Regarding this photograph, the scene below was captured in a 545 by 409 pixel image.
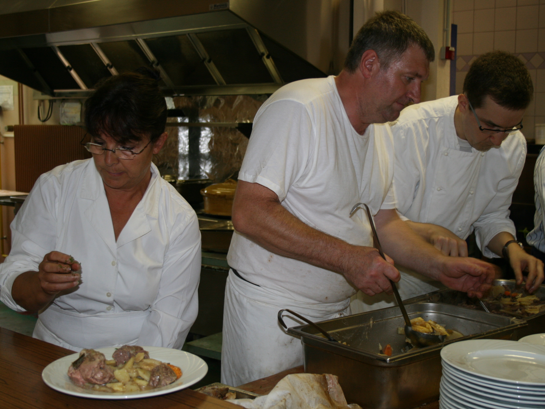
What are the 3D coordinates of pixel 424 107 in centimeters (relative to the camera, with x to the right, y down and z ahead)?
(64, -41, 209)

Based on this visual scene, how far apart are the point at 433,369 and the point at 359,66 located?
2.92ft

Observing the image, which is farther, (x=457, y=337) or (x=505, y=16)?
(x=505, y=16)

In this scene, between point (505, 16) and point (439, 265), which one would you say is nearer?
point (439, 265)

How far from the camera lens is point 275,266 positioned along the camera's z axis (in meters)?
1.56

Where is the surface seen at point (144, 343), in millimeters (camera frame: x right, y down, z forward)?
(-385, 418, 1519)

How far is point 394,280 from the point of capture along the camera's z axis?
1.28 meters

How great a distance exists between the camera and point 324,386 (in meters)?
1.01

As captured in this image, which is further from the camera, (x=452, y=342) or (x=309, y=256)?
(x=309, y=256)

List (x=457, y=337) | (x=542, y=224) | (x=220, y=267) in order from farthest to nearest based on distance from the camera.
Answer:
(x=220, y=267) → (x=542, y=224) → (x=457, y=337)

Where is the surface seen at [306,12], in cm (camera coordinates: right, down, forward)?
(21, -121, 316)

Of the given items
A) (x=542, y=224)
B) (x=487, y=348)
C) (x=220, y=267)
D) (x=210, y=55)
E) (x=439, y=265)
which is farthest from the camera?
(x=210, y=55)

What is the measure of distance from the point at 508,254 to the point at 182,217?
1.29 metres

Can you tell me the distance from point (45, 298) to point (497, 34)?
16.5 ft

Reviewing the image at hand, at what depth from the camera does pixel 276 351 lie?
5.23 ft

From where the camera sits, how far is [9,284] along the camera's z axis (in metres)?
1.45

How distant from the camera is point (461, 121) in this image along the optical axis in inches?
79.7

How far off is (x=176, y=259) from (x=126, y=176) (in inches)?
12.1

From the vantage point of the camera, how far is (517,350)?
1.00m

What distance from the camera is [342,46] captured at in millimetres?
3400

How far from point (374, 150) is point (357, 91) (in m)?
0.25

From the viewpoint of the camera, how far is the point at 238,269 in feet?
5.38

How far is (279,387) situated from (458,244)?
1135 millimetres
